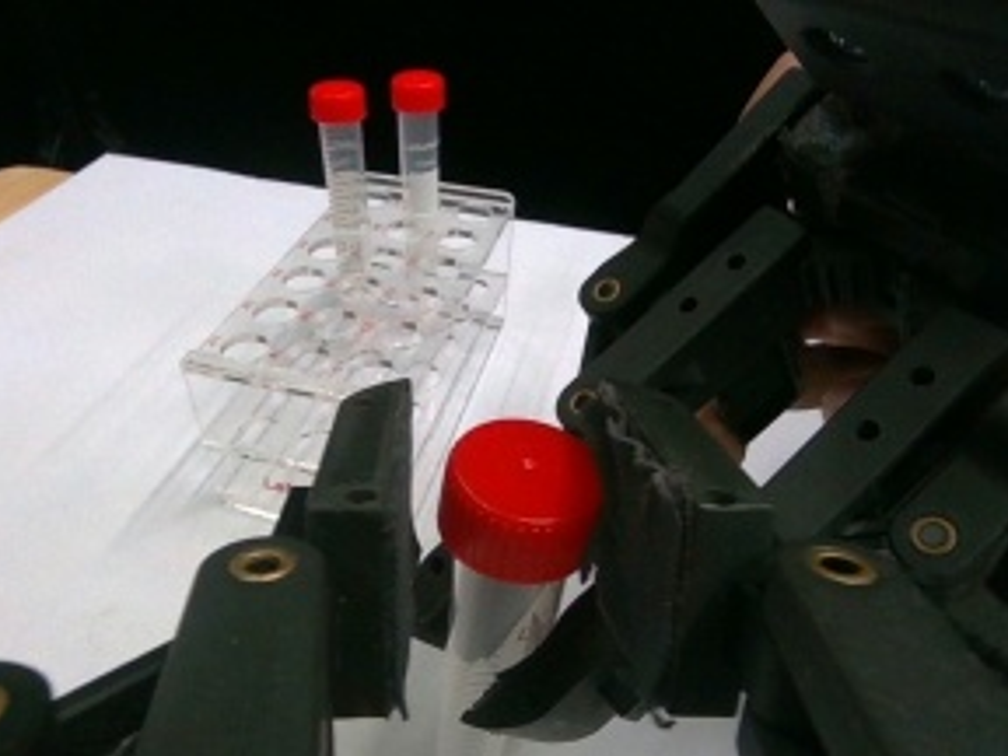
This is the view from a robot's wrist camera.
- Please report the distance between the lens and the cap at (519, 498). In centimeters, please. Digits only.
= 8.9
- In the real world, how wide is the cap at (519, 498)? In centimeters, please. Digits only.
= 1.8
